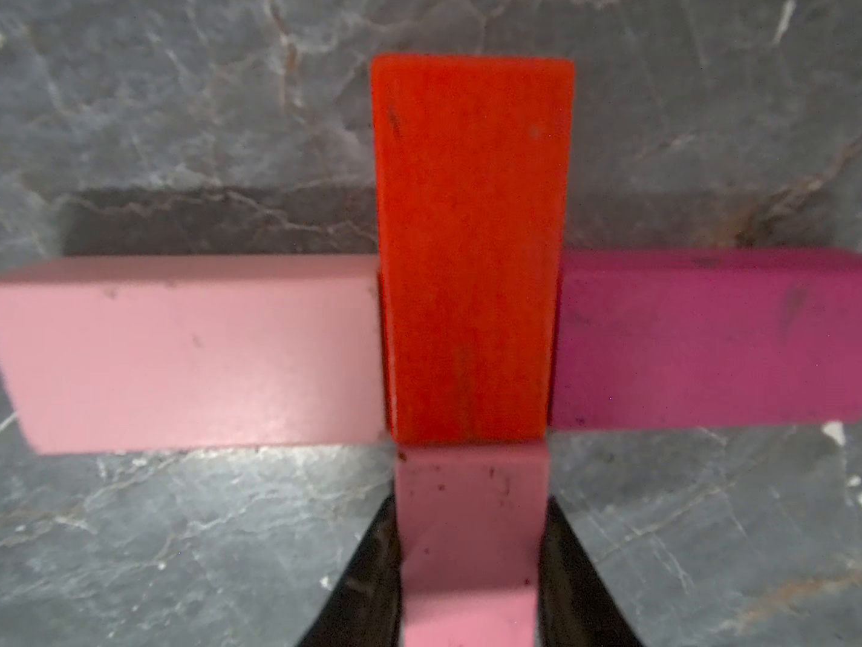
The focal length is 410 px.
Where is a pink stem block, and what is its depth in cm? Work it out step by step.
Position in the image: (473, 550)
Edge pixels: (401, 545), (540, 545)
Apparent size = 540 − 401 = 139 px
Real size ≈ 2.7 cm
Distance = focal length × real size / apparent size = 410 × 2.7 / 139 = 8.0 cm
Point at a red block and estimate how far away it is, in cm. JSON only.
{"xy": [473, 249], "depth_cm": 6.1}
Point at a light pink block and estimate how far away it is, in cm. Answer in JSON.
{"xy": [187, 354], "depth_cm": 6.5}
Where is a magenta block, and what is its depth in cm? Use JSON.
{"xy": [720, 336], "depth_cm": 7.0}
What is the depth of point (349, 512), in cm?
9.5
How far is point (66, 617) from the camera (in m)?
0.100
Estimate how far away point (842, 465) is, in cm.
10.0
